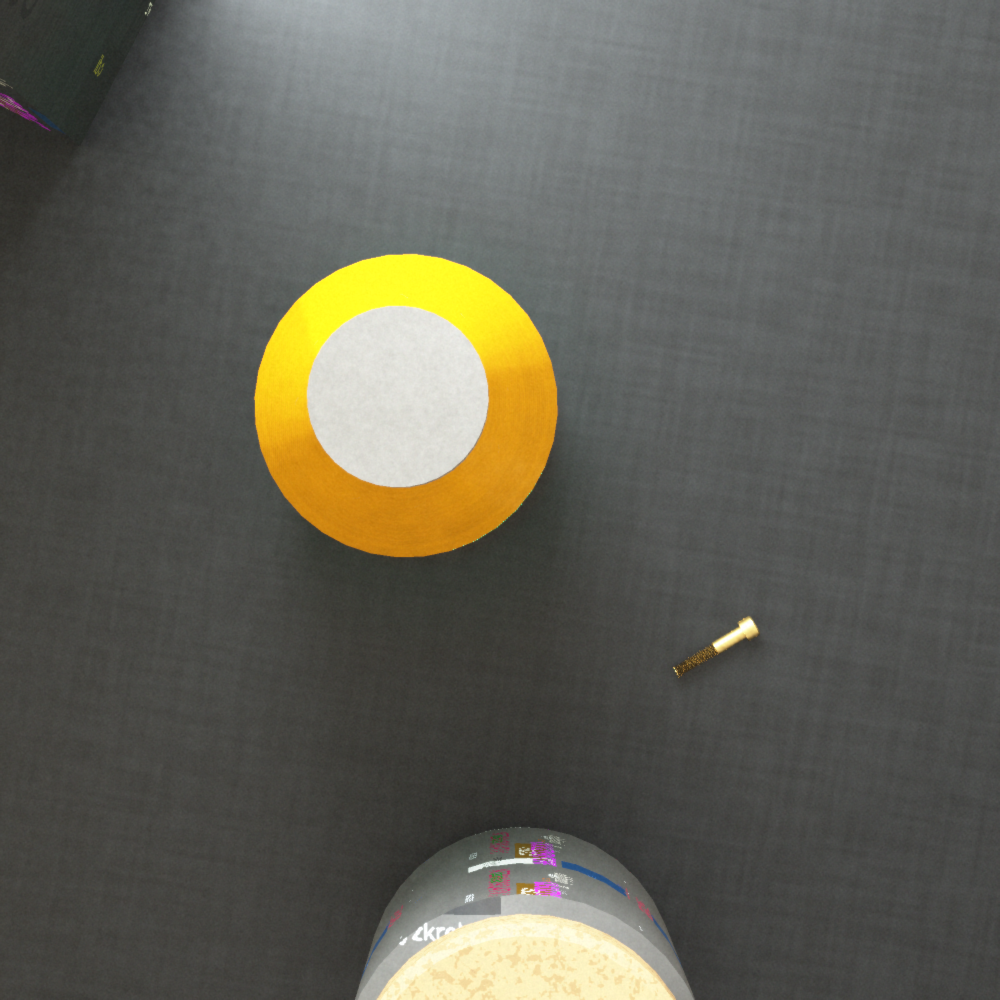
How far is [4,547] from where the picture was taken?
26.59 inches

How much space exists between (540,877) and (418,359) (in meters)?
0.108

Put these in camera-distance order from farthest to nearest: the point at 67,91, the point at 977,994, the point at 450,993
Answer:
the point at 977,994
the point at 67,91
the point at 450,993

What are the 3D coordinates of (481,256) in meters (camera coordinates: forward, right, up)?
(0.675, -0.004, 0.052)

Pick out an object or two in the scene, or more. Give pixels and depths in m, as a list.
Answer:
- bolt (720, 645): 0.671 m

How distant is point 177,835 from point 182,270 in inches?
4.73

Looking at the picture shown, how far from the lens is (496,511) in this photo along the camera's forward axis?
1.857 ft

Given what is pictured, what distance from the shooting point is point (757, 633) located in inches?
26.43

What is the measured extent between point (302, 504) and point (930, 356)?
0.170 metres

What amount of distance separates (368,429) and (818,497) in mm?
175

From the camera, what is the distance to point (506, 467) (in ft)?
1.831

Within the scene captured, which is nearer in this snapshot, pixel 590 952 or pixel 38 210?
pixel 590 952

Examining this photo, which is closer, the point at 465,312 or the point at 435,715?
the point at 465,312

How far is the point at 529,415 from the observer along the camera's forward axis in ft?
1.838

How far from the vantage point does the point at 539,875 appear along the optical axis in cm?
58.1

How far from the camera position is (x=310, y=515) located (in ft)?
1.864

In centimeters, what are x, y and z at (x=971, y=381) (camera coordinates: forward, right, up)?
(67.5, 10.0, 2.5)

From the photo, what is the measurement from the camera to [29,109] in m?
0.629
